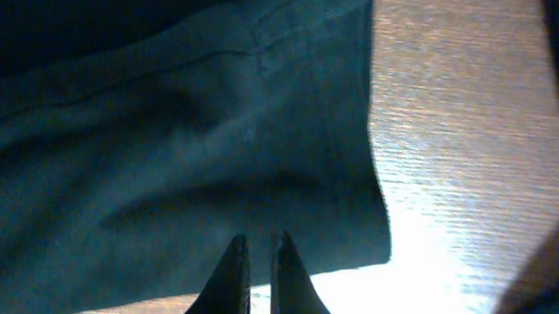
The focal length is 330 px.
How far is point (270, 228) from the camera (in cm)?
15.1
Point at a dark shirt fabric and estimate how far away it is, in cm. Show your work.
Location: (173, 142)
Opposite edges: (139, 40), (176, 294)
Apparent span = sqrt((176 - 139)^2 + (294 - 40)^2) = 257 px
Physical span: about 11.8 cm
Depth = focal length * physical span / apparent span = 330 * 11.8 / 257 = 15.2 cm
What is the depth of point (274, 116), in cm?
14.3
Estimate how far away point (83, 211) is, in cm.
14.5
